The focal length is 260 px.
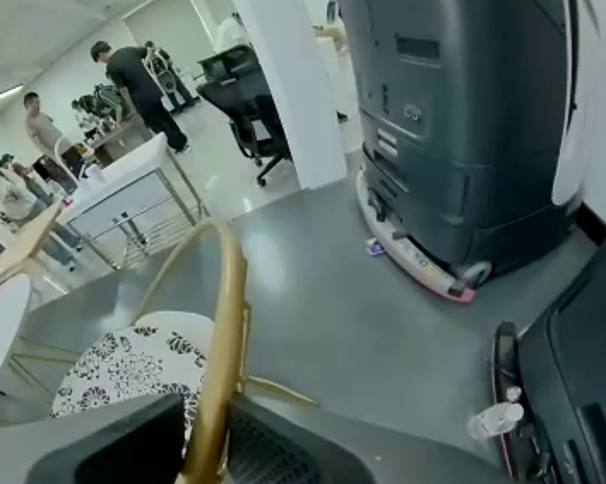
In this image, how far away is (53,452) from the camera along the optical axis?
29 millimetres

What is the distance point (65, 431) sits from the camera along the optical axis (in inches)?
1.49

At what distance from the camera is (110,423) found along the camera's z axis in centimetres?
4.9

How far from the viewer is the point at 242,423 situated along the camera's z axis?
0.271 feet

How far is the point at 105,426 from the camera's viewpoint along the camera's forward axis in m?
0.046

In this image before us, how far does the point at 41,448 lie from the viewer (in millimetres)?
28

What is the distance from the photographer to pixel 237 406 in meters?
0.085
